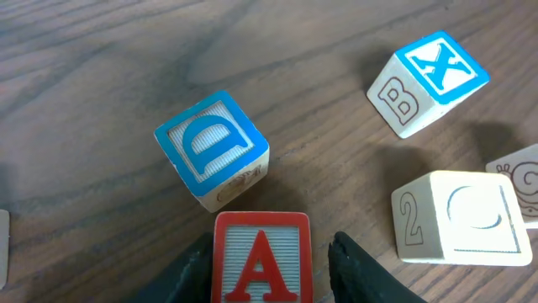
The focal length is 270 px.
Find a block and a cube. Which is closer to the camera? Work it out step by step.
Block: at (430, 76), depth ≈ 10.8 cm
Cube: at (460, 226), depth ≈ 8.7 cm
Depths: 8.7 < 10.8
Closer: cube
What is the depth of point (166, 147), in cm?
9.0
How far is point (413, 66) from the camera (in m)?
0.109
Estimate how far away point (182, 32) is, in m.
0.147
